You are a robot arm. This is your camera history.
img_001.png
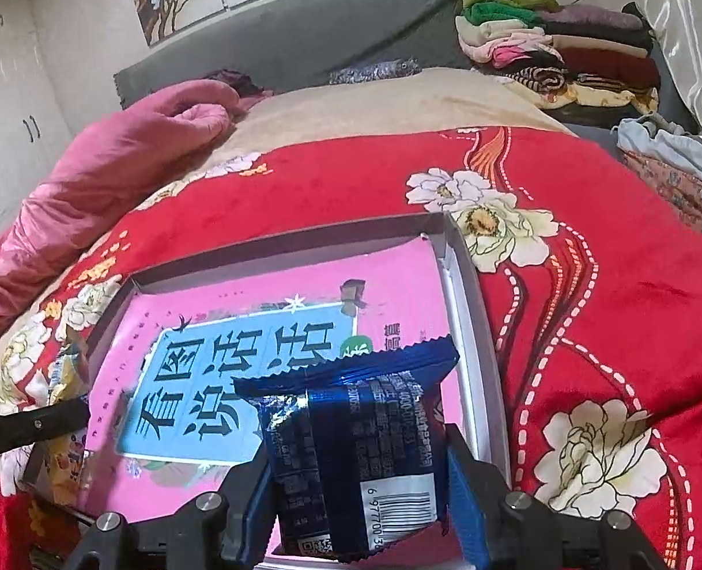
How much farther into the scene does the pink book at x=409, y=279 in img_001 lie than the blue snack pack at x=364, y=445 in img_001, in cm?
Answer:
14.4 cm.
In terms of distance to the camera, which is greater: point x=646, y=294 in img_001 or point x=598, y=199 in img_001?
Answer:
Point x=598, y=199 in img_001.
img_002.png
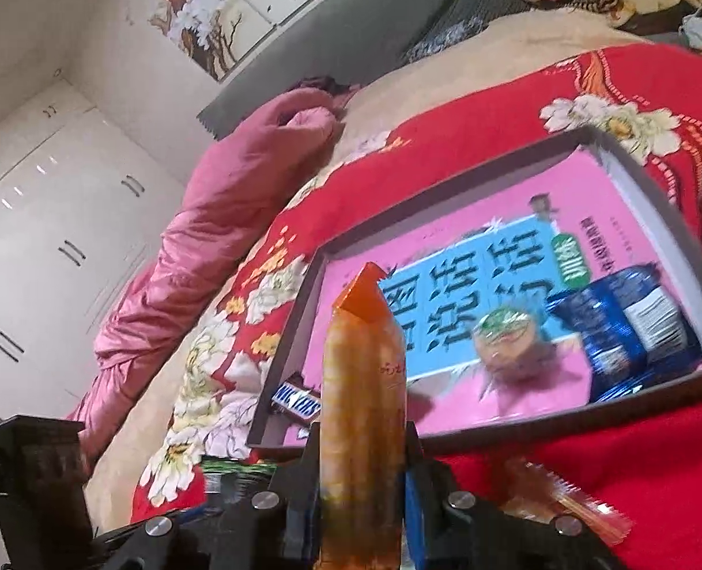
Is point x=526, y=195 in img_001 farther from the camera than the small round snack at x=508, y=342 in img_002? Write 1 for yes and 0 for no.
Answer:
1
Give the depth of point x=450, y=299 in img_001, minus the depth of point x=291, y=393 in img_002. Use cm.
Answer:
-4.2 cm.
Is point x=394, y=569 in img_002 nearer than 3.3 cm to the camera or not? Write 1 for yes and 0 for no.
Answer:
0
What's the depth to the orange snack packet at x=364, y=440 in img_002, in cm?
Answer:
8.1 cm.
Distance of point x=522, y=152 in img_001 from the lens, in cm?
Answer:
40.8 cm.
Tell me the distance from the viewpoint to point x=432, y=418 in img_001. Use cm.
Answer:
9.4 cm.
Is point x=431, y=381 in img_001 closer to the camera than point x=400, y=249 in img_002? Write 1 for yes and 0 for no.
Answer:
1
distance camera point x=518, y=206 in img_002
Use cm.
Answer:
25.4 cm.
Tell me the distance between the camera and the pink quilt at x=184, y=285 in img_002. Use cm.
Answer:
71.8 cm.
